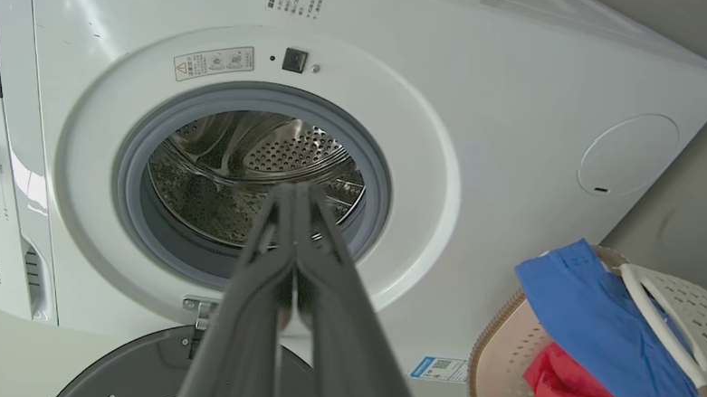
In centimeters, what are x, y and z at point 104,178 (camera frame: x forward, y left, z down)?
(49.1, 29.3, -2.3)

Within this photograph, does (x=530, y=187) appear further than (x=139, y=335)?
No

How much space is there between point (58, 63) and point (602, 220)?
0.648 m

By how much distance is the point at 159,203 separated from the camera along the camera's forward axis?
0.561 meters

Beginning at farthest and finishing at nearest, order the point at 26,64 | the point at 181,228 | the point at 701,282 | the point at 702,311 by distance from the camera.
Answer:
1. the point at 181,228
2. the point at 701,282
3. the point at 702,311
4. the point at 26,64

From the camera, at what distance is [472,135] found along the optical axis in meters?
0.494

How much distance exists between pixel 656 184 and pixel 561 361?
0.821 feet

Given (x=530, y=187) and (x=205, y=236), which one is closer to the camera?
(x=530, y=187)

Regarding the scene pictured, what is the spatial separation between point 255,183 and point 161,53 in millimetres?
578

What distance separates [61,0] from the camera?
1.145ft

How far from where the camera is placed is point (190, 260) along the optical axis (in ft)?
2.015

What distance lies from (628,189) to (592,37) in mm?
219

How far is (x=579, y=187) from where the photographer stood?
1.849 feet

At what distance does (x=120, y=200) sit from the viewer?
1.684ft

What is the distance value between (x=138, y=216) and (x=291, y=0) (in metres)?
0.334

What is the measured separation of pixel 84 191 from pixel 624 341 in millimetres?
575

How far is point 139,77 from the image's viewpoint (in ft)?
1.372

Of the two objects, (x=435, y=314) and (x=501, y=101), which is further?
(x=435, y=314)

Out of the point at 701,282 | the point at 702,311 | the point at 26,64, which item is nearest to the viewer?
the point at 26,64

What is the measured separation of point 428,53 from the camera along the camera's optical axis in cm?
42.7

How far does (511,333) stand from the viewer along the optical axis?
62.6cm

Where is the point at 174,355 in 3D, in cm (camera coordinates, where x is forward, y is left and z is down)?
(60.5, 24.9, 22.0)

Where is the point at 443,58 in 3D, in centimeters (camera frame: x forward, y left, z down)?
(43.2, -8.3, -13.3)
